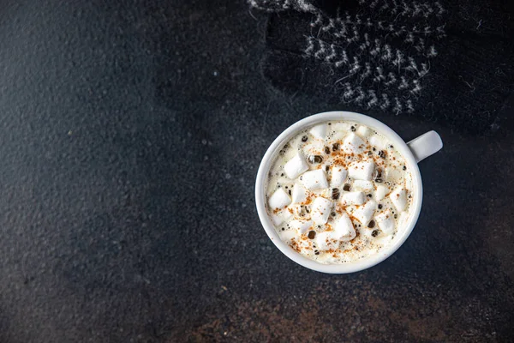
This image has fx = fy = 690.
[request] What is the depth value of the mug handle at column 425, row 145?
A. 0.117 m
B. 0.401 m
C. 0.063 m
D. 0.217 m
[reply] B.
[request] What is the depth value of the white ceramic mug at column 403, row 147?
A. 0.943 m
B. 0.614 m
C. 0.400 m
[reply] C.
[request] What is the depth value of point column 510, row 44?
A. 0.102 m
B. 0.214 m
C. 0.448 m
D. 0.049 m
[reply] C.
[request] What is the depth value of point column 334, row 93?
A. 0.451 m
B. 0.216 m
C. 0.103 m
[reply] A.
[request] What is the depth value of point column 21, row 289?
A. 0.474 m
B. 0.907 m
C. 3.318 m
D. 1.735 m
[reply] A.
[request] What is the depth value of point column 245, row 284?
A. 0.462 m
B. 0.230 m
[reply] A.
